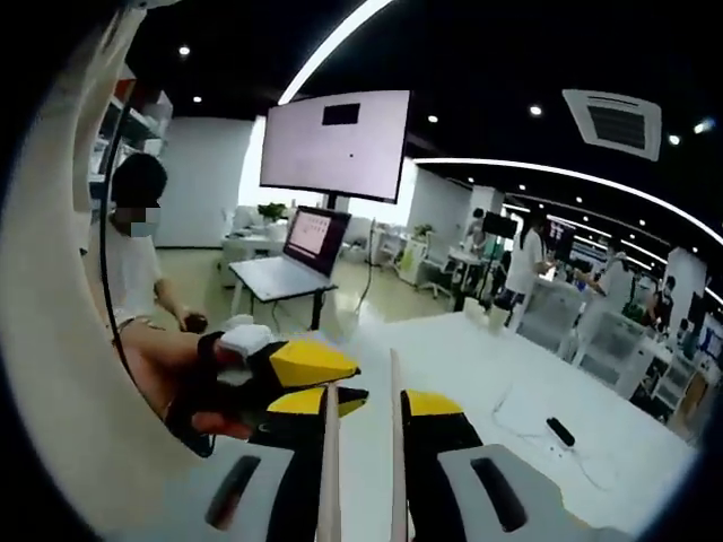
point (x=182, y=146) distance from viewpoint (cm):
274.8
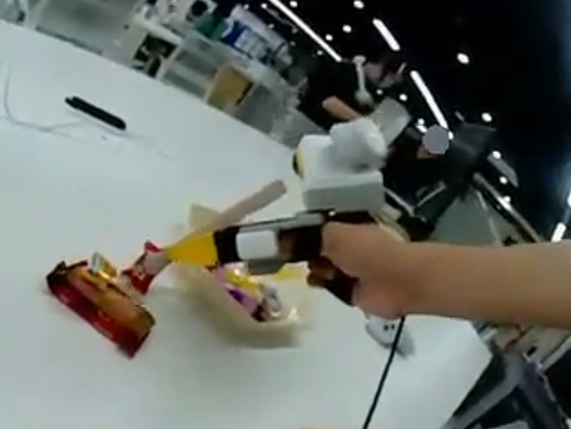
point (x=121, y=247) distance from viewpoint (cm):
37.5
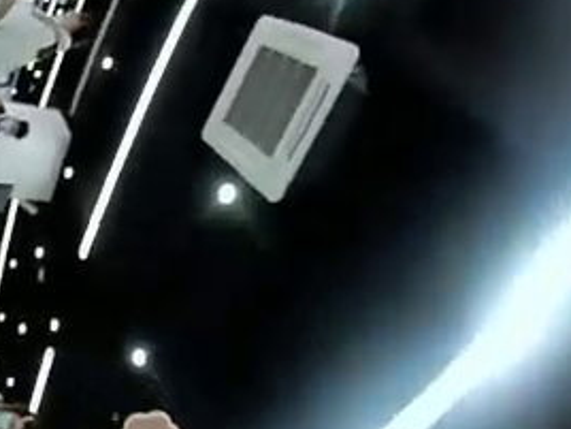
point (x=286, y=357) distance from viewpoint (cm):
247.8
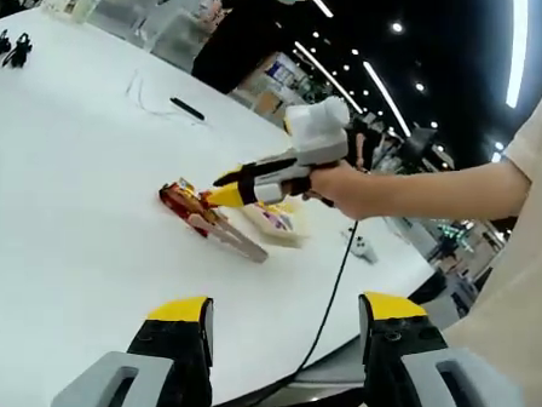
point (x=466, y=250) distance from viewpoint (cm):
414.7
